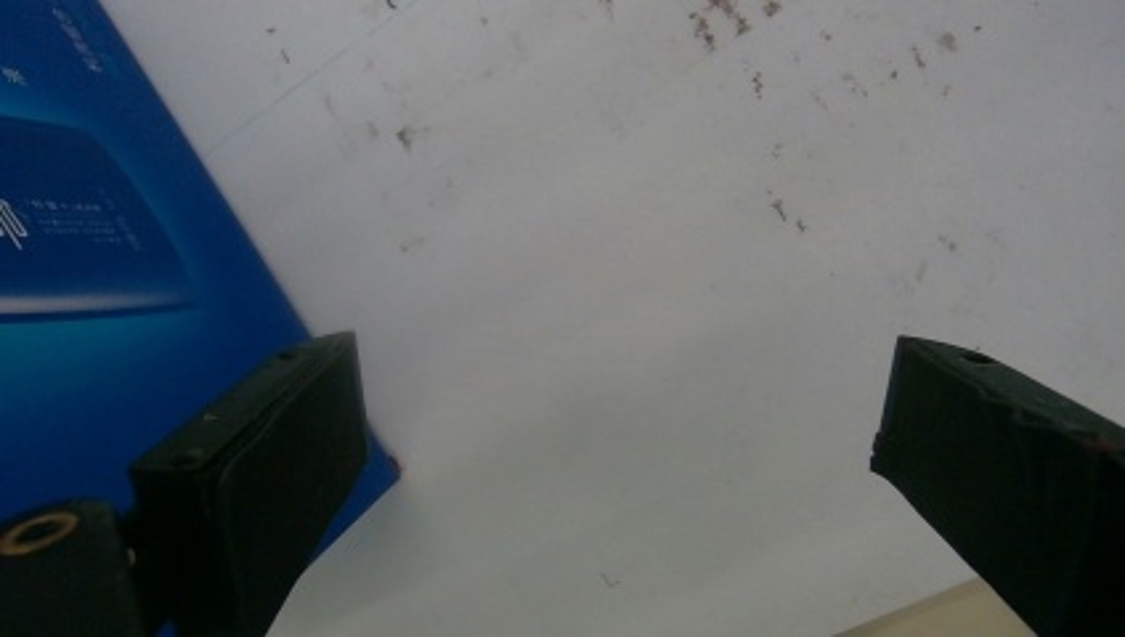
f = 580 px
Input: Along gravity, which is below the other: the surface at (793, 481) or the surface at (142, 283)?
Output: surface at (793, 481)
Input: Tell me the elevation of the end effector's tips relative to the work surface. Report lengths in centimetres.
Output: 11.1
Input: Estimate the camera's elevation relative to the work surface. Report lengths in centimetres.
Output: 22.2
